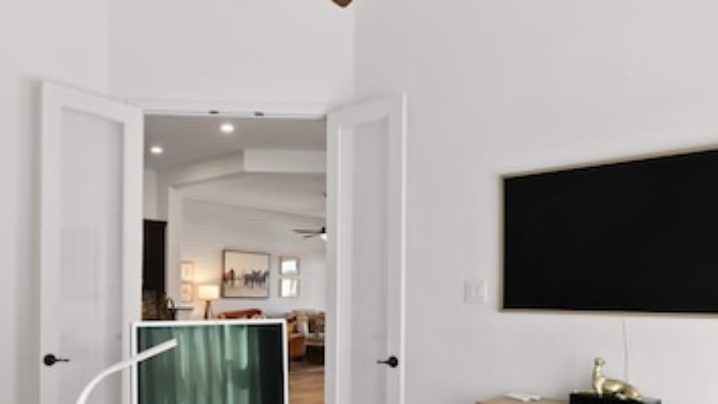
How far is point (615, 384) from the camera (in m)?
2.664
